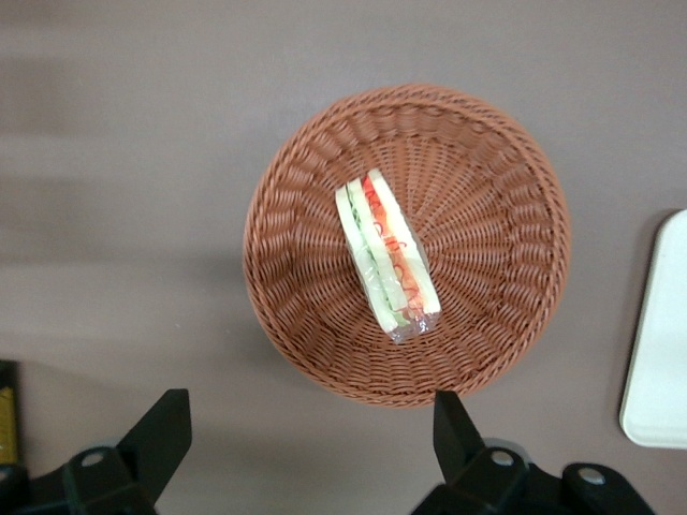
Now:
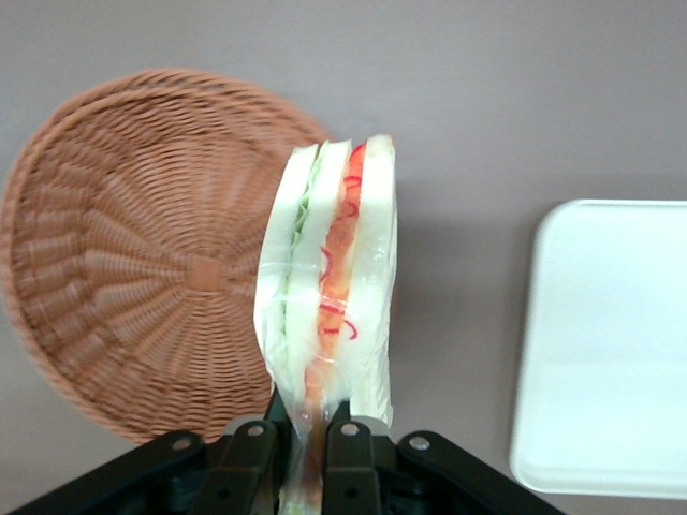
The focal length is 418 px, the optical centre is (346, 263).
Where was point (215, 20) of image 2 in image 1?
[432, 49]
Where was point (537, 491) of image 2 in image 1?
[640, 445]
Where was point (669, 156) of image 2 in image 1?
out of view
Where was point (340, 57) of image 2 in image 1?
[526, 86]
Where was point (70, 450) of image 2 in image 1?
[241, 405]
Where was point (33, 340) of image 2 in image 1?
[265, 296]
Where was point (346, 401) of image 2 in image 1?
moved
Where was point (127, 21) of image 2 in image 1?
[361, 44]
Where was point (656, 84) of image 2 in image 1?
out of view
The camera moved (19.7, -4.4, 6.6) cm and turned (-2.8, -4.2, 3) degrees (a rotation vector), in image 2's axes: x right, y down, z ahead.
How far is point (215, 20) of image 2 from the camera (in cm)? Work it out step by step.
In image 1: (432, 49)
Lens distortion: small
Corrected for the turn = (432, 49) rotated by (2.8, 4.2, -3) degrees = (455, 13)
Shift in x = 455 - 215 = 240 px
Pixels from centre = 455 - 346 = 109 px
Depth = (focal length * move right - pixels from centre * move ahead) / shift = (418 * 19.7 - 109 * 6.6) / 240 = (8234.6 - 719.4) / 240 = 7515.2 / 240 = 31.3 cm
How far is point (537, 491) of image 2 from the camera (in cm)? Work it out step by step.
In image 1: (640, 445)
Lens distortion: small
Corrected for the turn = (640, 445) rotated by (2.8, 4.2, -3) degrees = (691, 414)
Shift in x = 691 - 537 = 154 px
Pixels from centre = 691 - 346 = 345 px
Depth = (focal length * move right - pixels from centre * move ahead) / shift = (418 * 19.7 - 345 * 6.6) / 154 = (8234.6 - 2277) / 154 = 5957.6 / 154 = 38.7 cm
